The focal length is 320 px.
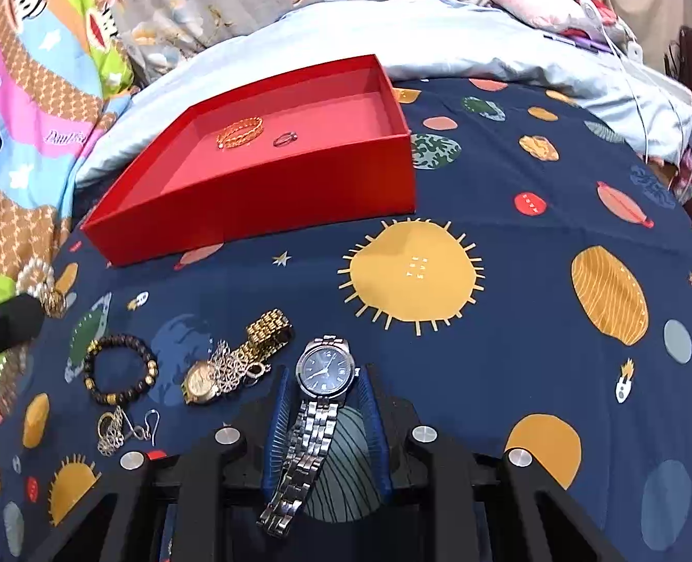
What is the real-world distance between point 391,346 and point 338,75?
323mm

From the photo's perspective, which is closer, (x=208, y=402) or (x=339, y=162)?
(x=208, y=402)

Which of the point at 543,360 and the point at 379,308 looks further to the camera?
the point at 379,308

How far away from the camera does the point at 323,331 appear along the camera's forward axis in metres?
0.144

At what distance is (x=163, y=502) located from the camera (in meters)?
0.057

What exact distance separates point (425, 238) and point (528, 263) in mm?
56

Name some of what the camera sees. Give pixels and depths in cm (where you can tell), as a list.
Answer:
- dark blue dial [323, 368]: 12.1 cm
- navy planet-print bedspread [504, 198]: 17.3 cm
- gold-toned watch [241, 358]: 13.8 cm
- dark wooden bead bracelet [119, 370]

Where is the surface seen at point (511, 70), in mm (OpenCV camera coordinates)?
(211, -265, 297)

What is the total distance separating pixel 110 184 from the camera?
0.393m

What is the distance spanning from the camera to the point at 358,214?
0.181 meters

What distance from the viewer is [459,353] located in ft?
0.406

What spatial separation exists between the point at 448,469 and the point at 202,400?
4.41 inches

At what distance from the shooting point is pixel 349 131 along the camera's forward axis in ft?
0.875

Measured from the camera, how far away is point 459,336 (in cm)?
12.8

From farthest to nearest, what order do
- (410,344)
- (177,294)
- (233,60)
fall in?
(233,60) > (177,294) > (410,344)

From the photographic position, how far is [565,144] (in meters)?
0.206

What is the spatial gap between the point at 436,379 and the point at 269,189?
12.9 cm

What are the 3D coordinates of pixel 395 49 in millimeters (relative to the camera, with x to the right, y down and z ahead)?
(74, -324, 358)
